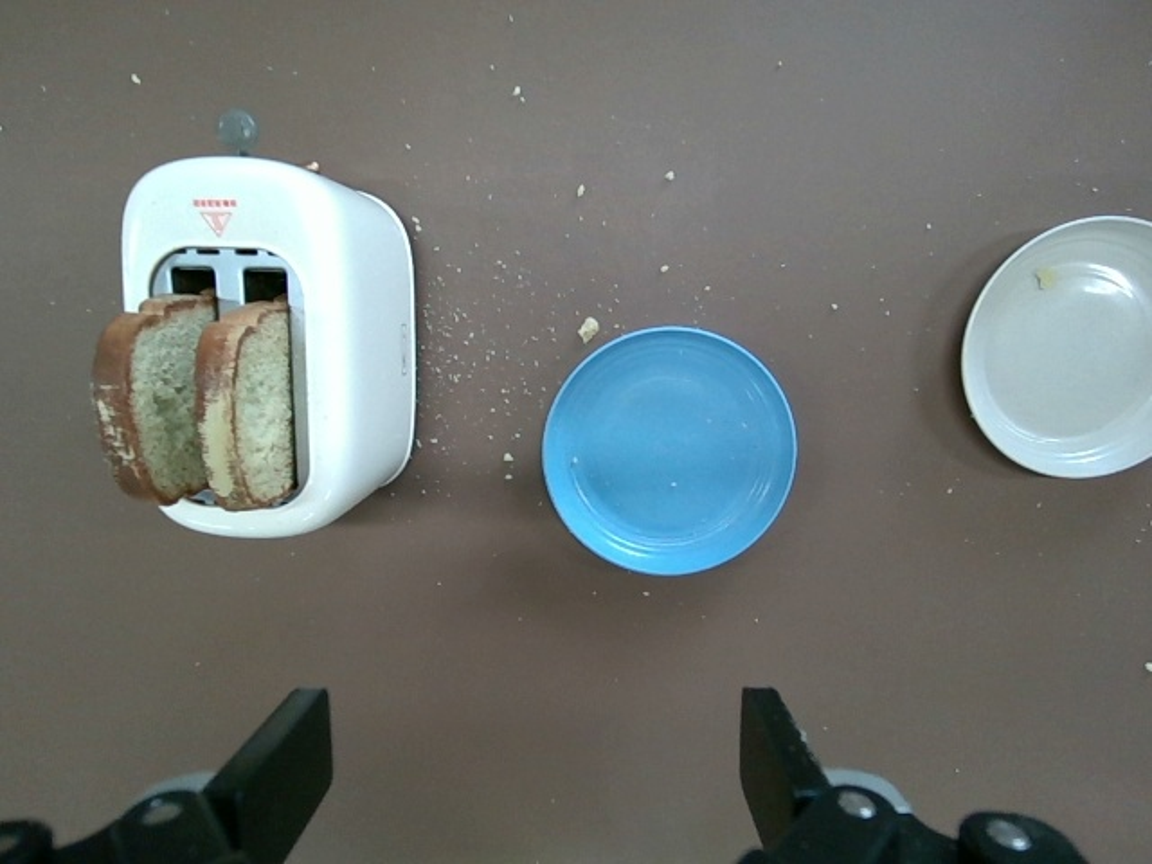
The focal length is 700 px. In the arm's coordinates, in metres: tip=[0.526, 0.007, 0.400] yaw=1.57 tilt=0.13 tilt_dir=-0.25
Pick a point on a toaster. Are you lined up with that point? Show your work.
Toaster: pixel (254, 229)
Going straight down, the gripper lands at: (584, 413)
Error right in the picture ≈ -0.175 m
Error up in the picture ≈ 0.133 m
Picture right, in the arm's axes = (cos(yaw), sin(yaw)) = (cos(1.57), sin(1.57)) = (0.001, 1.000)
Picture up, in the arm's axes = (-sin(yaw), cos(yaw)) = (-1.000, 0.001)
Move = error right · picture right + error up · picture up = -0.175 · (0.001, 1.000) + 0.133 · (-1.000, 0.001) = (-0.133, -0.175) m
New position = tip + move = (0.526, 0.007) + (-0.133, -0.175) = (0.393, -0.168) m
Length of the move = √((-0.133)² + (-0.175)²) = 0.220 m
Lined up (within 0.02 m)? 0.220 ≥ 0.02, so no
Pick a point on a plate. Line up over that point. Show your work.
Plate: pixel (670, 431)
Going straight down, the gripper lands at: (584, 413)
Error right in the picture ≈ 0.068 m
Error up in the picture ≈ -0.016 m
Picture right, in the arm's axes = (cos(yaw), sin(yaw)) = (cos(1.57), sin(1.57)) = (0.001, 1.000)
Picture up, in the arm's axes = (-sin(yaw), cos(yaw)) = (-1.000, 0.001)
Move = error right · picture right + error up · picture up = 0.068 · (0.001, 1.000) + (-0.016) · (-1.000, 0.001) = (0.016, 0.068) m
New position = tip + move = (0.526, 0.007) + (0.016, 0.068) = (0.542, 0.075) m
Length of the move = √(0.016² + 0.068²) = 0.070 m
Lined up before the move (within 0.02 m)? 0.070 ≥ 0.02, so no
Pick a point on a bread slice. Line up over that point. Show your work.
Bread slice: pixel (146, 351)
Going straight down, the gripper lands at: (584, 413)
Error right in the picture ≈ -0.209 m
Error up in the picture ≈ 0.071 m
Picture right, in the arm's axes = (cos(yaw), sin(yaw)) = (cos(1.57), sin(1.57)) = (0.001, 1.000)
Picture up, in the arm's axes = (-sin(yaw), cos(yaw)) = (-1.000, 0.001)
Move = error right · picture right + error up · picture up = -0.209 · (0.001, 1.000) + 0.071 · (-1.000, 0.001) = (-0.071, -0.209) m
New position = tip + move = (0.526, 0.007) + (-0.071, -0.209) = (0.455, -0.202) m
Length of the move = √((-0.071)² + (-0.209)²) = 0.221 m
Lined up before the move (within 0.02 m)? 0.221 ≥ 0.02, so no
